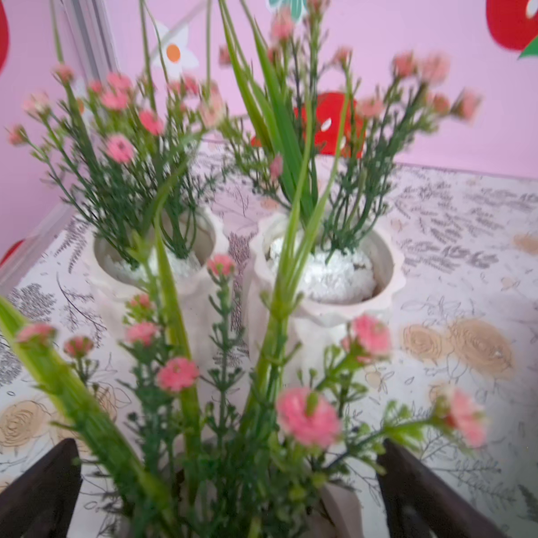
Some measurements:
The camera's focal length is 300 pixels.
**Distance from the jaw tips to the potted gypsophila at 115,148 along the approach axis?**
5.8 cm ahead.

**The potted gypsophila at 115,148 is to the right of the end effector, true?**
nope

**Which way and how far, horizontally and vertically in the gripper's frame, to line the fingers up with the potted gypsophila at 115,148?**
The gripper should go 4.4 cm to the left and 7.8 cm up.

